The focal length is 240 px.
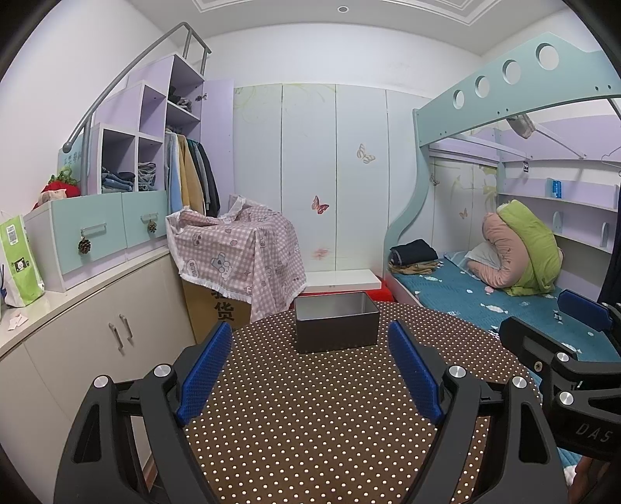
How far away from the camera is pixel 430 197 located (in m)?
1.721

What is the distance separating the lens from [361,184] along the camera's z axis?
1.706m

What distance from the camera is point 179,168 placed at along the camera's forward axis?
112.3 cm

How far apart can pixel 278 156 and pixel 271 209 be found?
1.324 ft

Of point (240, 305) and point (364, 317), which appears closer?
point (364, 317)

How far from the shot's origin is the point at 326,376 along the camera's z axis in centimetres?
33.8

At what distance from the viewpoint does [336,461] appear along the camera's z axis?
7.47 inches

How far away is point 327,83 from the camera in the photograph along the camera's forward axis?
1.482 metres

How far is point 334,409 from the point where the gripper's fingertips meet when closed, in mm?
215

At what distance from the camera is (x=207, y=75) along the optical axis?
1.397 meters

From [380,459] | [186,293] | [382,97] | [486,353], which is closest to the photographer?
[380,459]

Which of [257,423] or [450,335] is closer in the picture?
[257,423]

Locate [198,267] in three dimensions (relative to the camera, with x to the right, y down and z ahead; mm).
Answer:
(-534, 36, 1043)

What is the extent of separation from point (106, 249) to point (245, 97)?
58.68 inches

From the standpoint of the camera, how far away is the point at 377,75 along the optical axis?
145.5 centimetres

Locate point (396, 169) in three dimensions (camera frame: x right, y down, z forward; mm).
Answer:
(655, -696, 1671)

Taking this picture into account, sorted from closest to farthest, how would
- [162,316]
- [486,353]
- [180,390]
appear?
[180,390]
[486,353]
[162,316]

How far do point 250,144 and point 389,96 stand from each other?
3.791 feet

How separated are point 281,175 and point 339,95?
0.783 m

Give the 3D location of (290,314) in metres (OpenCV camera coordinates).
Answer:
(-0.048, 0.125, 0.544)

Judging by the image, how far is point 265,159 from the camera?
1640 millimetres

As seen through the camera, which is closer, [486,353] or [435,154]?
[486,353]

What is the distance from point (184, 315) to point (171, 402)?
124.8cm

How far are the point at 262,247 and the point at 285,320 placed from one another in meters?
0.586

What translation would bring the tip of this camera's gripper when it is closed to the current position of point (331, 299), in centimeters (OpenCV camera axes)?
(4.0, 4.4, 34.6)

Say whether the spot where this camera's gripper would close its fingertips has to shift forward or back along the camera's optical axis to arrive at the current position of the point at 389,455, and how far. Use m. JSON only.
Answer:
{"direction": "forward", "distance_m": 0.059}

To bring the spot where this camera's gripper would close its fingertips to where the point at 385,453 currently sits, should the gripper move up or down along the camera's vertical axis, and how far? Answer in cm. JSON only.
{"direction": "down", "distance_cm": 18.1}
